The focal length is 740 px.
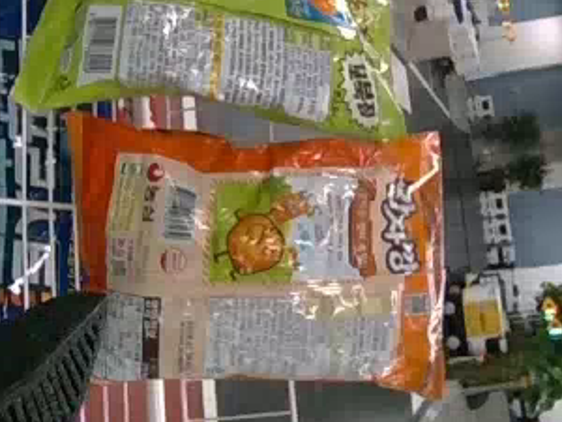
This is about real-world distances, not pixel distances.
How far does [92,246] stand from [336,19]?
0.675 ft

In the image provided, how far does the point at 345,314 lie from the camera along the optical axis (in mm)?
452

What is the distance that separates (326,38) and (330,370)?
0.207m

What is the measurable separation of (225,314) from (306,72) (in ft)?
0.501

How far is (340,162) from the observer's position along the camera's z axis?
45.7cm

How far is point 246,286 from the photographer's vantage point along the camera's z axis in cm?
44.0

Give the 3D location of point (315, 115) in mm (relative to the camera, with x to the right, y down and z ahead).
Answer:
(22, -60, 461)

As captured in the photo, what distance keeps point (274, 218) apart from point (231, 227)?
2.5cm

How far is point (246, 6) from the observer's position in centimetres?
45.6

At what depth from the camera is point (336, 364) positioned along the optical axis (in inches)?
18.08

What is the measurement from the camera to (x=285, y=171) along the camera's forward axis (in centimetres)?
45.2

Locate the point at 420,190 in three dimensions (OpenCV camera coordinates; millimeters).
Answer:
(89, -13, 467)

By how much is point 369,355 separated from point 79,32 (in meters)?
0.257

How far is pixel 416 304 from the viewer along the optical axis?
1.518 feet

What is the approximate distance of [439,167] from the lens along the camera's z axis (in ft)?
1.562

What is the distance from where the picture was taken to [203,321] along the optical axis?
0.442 meters

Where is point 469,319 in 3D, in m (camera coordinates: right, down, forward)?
(1.720, 0.996, 6.757)

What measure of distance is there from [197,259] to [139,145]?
7.7 centimetres
